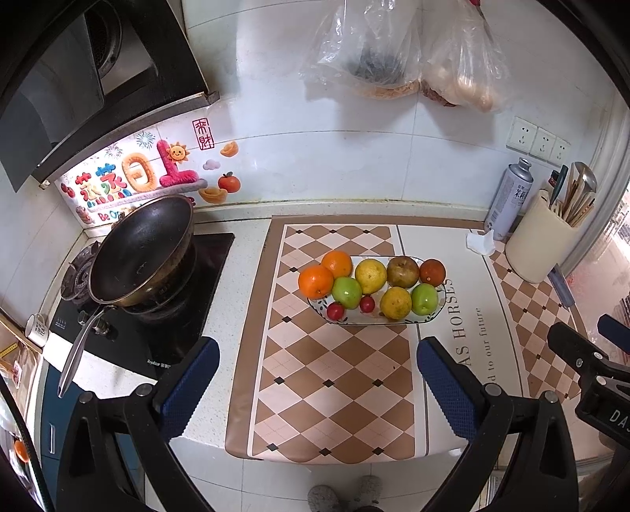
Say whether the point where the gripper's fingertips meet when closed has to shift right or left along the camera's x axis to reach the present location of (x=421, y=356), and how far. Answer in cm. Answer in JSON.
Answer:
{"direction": "right", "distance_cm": 5.1}

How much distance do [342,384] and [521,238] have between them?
0.546 metres

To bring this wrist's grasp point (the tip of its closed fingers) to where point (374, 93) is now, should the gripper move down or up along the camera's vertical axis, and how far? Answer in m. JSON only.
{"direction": "up", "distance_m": 0.349}

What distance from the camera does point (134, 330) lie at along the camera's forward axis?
436 millimetres

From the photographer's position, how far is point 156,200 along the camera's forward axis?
0.501 m

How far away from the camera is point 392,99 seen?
385 mm

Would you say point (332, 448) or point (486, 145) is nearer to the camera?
point (332, 448)

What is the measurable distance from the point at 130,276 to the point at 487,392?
64.7 centimetres

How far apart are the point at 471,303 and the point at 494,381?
0.179 meters

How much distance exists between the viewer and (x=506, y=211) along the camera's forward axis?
476mm

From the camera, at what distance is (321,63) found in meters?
0.244

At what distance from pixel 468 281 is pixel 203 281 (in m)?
0.612

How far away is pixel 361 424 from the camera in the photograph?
1.058ft

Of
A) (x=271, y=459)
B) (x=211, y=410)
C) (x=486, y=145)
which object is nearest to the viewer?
(x=271, y=459)

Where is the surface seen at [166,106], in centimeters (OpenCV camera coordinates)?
(-28.0, -29.9, 31.0)

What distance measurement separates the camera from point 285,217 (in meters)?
0.639

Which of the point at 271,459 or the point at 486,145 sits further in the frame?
the point at 486,145

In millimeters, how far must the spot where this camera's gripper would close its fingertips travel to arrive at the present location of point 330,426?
292

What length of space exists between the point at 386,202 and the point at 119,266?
0.704m

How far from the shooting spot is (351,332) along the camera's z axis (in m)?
0.428

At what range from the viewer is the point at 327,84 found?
14.65 inches

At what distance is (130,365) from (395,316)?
1.847 feet

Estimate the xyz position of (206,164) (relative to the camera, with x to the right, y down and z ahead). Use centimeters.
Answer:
(-27.5, -25.9, 52.1)

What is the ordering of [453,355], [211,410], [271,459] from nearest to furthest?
[271,459], [211,410], [453,355]

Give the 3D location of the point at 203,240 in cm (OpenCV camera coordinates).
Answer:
(-30.9, -7.3, 60.5)

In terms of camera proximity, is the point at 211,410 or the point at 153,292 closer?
the point at 211,410

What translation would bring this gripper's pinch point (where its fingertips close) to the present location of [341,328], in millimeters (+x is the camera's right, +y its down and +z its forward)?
(46, 78, 304)
